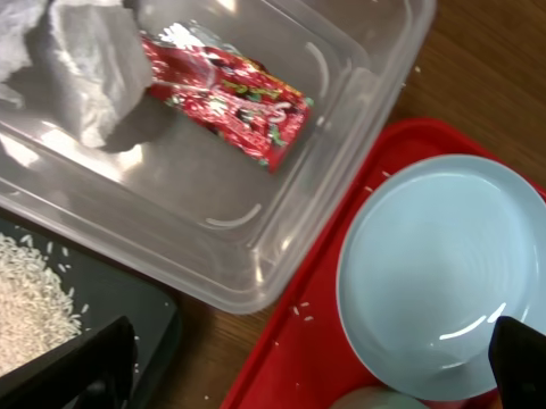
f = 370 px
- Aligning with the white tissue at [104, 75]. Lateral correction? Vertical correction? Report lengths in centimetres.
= left by 12.2, then up by 4.7
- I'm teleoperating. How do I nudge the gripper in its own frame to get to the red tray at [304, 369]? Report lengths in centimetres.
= left by 0.8, then down by 16.2, then forward by 12.5
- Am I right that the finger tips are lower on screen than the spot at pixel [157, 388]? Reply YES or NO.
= NO
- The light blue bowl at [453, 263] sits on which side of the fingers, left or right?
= right
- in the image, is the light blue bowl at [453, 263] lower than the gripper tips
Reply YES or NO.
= NO
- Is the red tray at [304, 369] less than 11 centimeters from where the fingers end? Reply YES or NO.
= NO
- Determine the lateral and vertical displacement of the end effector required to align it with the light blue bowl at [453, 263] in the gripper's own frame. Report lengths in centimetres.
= right by 11.1, then down by 9.9
